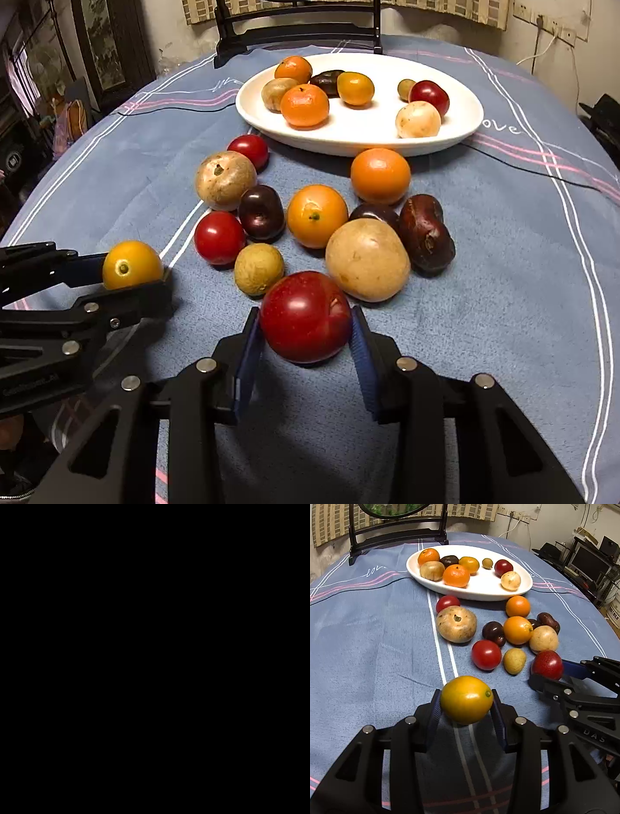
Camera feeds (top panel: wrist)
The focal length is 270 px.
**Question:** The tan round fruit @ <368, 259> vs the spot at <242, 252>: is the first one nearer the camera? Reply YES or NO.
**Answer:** YES

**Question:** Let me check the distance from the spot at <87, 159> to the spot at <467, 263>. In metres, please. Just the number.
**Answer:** 0.472

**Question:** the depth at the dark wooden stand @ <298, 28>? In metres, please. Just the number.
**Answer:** 0.423

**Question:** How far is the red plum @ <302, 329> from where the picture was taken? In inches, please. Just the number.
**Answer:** 3.9

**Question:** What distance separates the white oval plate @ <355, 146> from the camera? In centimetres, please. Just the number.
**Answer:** 16.6

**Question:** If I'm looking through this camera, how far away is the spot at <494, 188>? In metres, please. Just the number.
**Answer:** 0.171

